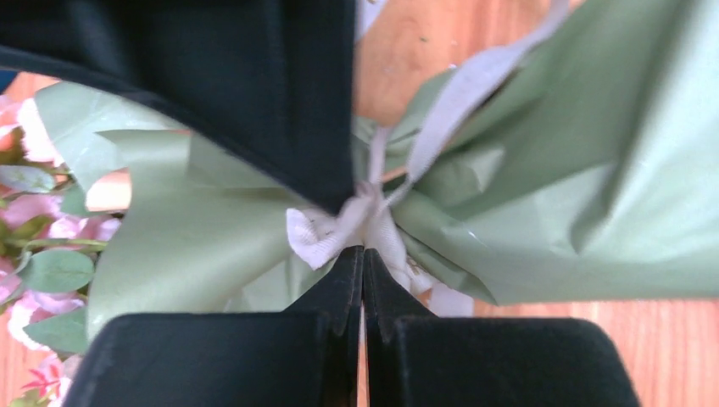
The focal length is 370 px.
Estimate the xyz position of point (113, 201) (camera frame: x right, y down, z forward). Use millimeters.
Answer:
(-144, -3, 207)

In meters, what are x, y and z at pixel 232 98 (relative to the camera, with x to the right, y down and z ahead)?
(-0.036, -0.029, 0.097)

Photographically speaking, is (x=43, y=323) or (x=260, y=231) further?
(x=43, y=323)

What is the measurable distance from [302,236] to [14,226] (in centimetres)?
25.3

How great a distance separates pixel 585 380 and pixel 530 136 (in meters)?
0.13

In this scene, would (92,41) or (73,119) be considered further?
(73,119)

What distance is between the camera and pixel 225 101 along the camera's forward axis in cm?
9.6

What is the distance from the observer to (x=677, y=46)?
96 mm

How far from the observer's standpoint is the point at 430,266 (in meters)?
0.16

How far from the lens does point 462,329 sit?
1.33 inches

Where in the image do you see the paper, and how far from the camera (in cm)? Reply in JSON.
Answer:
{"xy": [552, 213], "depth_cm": 11.6}

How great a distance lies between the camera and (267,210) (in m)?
0.16

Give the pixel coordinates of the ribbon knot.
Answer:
(326, 233)

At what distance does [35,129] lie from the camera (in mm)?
221

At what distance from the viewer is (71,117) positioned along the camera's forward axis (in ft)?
0.71

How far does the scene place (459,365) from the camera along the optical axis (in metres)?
0.03

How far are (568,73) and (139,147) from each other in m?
0.20

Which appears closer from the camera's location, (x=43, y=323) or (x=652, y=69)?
(x=652, y=69)
